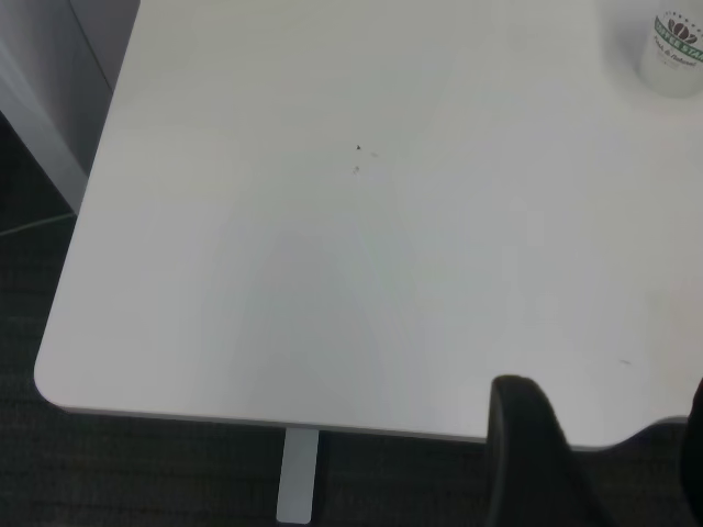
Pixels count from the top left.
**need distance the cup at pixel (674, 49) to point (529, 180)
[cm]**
15.6 centimetres

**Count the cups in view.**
one

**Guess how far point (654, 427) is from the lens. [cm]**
47.4 centimetres

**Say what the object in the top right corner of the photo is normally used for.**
holding drinks

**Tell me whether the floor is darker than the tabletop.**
yes

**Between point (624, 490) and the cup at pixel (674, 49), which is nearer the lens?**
the cup at pixel (674, 49)

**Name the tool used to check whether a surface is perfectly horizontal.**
a spirit level

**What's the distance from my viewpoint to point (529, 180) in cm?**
54.7 centimetres

